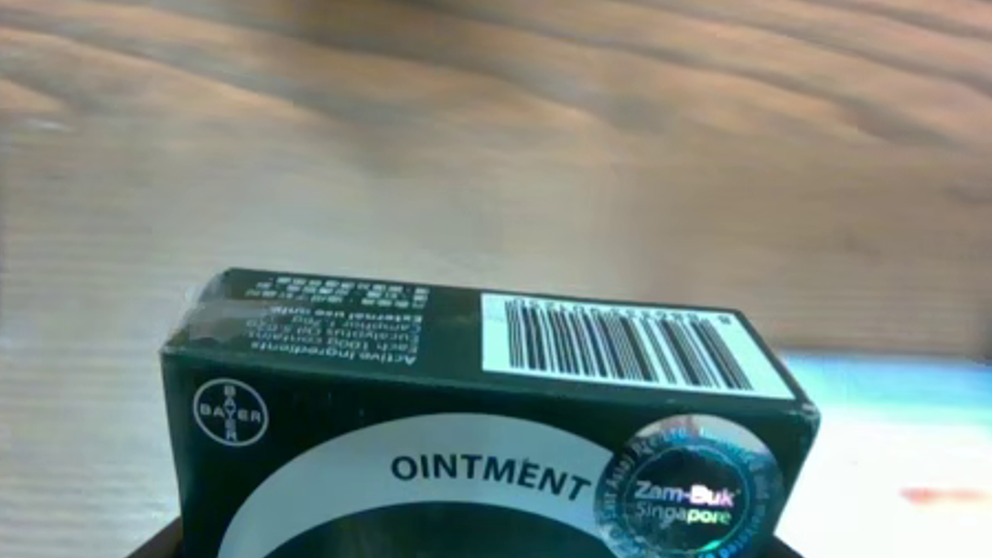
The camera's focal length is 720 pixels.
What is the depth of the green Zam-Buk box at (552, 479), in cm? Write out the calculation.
Actual size ~ 6.0 cm
Edge pixels: (179, 479), (794, 479)
Apparent size = 794 - 179 = 615 px
Distance from the camera = focal length * actual size / apparent size = 720 * 6.0 / 615 = 7.0 cm
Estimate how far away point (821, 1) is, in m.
0.221
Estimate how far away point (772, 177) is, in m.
0.232
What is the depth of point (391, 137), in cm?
21.7
